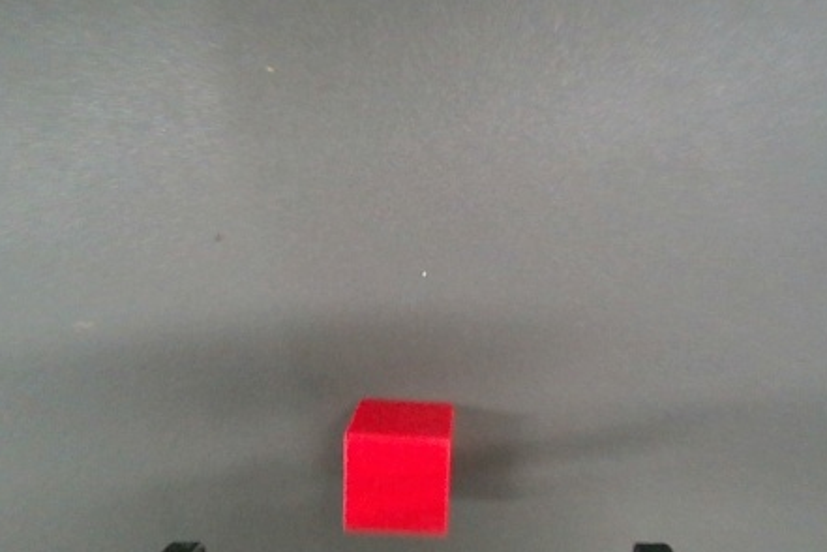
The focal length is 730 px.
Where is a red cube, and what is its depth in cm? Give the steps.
Location: (396, 466)
Edge pixels: (394, 534), (400, 399)
Apparent span = sqrt((400 - 394)^2 + (534 - 399)^2) = 135 px
Actual span: about 4.8 cm
Depth = focal length * actual span / apparent span = 730 * 4.8 / 135 = 26.0 cm
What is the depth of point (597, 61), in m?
0.247
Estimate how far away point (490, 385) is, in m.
0.270
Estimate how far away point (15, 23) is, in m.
0.246
